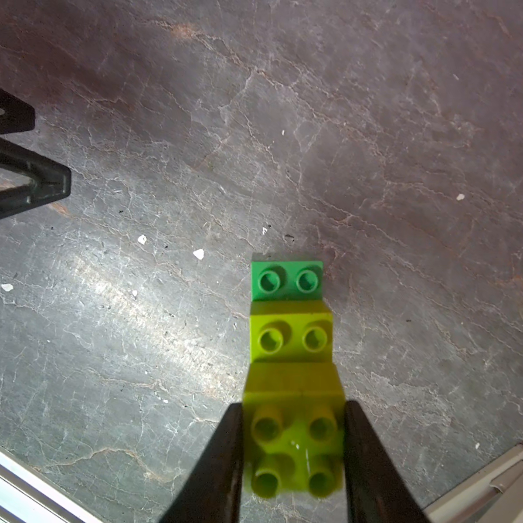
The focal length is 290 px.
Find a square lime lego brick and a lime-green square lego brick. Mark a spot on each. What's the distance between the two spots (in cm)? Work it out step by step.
Square lime lego brick: pixel (294, 398), depth ≈ 8.6 cm
Lime-green square lego brick: pixel (291, 327), depth ≈ 10.4 cm
Offset in the image plane ≈ 1.5 cm
Depth offset = 10.4 − 8.6 = 1.8 cm
Straight-line distance = √(offset in the image plane² + depth offset²) = √(1.5² + 1.8²) = 2.3 cm
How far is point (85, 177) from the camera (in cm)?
24.2
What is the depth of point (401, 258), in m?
0.272
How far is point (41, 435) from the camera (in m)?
0.258
